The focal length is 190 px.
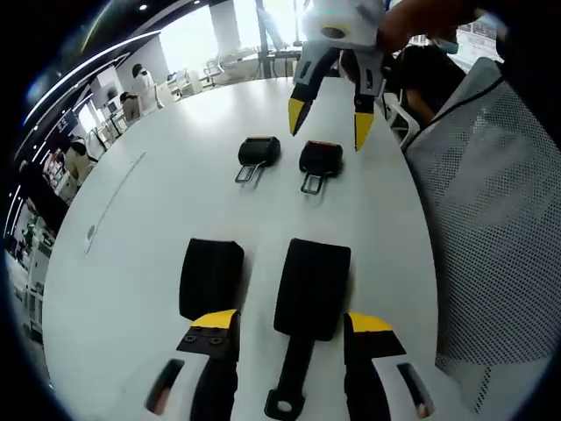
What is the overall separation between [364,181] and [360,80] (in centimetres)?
12.2

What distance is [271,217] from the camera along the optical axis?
188 mm

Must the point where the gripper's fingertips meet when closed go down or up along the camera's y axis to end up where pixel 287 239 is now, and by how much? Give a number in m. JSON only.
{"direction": "up", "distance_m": 0.043}

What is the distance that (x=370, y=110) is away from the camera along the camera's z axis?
0.534 ft

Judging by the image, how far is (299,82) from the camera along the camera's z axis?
0.559 ft

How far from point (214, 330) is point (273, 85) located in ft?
1.934

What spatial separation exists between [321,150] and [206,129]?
25.2 centimetres

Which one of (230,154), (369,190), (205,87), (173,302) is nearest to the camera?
(173,302)

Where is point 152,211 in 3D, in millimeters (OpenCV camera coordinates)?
(-192, -16, 209)

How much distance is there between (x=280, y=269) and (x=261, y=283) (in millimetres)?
20

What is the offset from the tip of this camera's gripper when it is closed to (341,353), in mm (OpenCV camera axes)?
(38, 45, 1)

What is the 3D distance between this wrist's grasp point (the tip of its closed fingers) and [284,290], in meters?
0.017

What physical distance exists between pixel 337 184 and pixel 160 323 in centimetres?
24.3

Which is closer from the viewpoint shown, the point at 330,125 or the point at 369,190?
the point at 369,190

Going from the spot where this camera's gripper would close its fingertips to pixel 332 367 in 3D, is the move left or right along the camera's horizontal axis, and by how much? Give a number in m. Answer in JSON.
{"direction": "right", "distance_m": 0.031}

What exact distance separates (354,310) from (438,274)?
0.106 metres

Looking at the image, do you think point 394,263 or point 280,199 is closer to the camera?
point 394,263

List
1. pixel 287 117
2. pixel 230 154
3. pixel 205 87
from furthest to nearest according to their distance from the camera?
pixel 205 87, pixel 287 117, pixel 230 154

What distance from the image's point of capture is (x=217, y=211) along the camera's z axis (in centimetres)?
19.7

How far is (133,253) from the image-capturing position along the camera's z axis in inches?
6.93

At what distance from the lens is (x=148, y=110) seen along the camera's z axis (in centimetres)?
151.2

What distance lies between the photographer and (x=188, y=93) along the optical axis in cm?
244.7

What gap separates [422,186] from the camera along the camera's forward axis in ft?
0.635

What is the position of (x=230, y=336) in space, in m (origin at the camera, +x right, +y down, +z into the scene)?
(-0.029, 0.056, 0.077)

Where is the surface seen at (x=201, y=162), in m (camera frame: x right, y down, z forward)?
(-0.134, -0.092, 0.250)

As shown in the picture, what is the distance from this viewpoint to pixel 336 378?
0.346ft

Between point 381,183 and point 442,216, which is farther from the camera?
point 381,183
